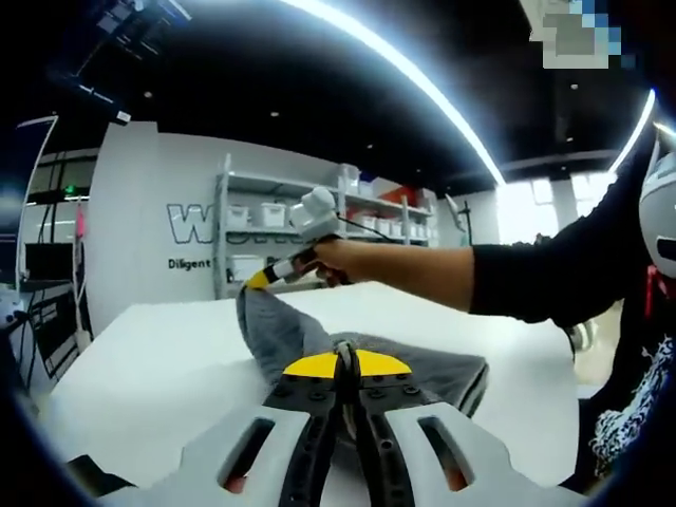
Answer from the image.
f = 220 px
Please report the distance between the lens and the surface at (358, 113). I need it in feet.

8.2 ft

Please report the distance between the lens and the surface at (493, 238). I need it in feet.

16.1 ft

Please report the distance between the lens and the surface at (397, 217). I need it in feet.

14.7 ft

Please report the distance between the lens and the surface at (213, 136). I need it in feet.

7.7 ft

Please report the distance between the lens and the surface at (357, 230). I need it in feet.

10.8 ft

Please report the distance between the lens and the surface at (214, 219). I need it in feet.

7.8 ft

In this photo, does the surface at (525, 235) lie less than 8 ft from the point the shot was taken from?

No

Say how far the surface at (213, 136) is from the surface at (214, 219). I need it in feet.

3.8 ft

